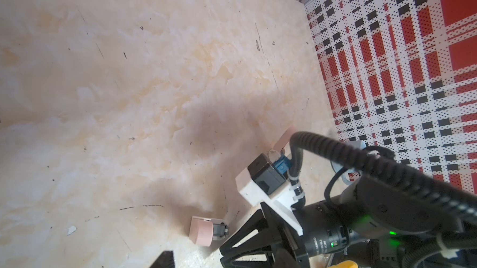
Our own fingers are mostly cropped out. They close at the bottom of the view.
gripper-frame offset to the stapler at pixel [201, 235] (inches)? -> 1.0 in to the left; 3.6 in down; 3.9 in forward
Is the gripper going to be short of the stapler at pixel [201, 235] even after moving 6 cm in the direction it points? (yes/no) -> Yes
